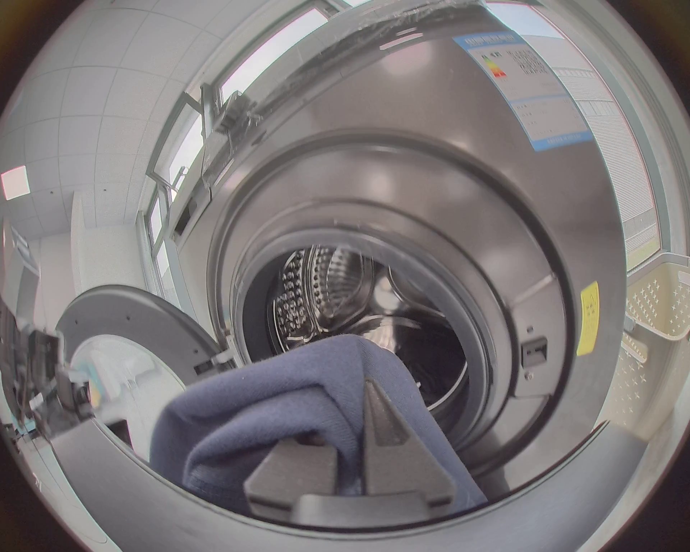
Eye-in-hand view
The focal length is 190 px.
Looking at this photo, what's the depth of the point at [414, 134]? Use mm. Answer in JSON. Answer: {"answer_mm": 105}
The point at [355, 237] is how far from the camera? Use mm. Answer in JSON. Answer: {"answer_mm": 143}
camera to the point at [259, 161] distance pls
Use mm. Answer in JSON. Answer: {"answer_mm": 165}
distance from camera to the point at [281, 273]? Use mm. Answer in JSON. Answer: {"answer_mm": 266}
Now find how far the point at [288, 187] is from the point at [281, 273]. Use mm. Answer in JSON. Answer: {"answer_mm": 135}
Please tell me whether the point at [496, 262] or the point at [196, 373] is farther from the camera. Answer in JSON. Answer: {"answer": "point at [196, 373]"}
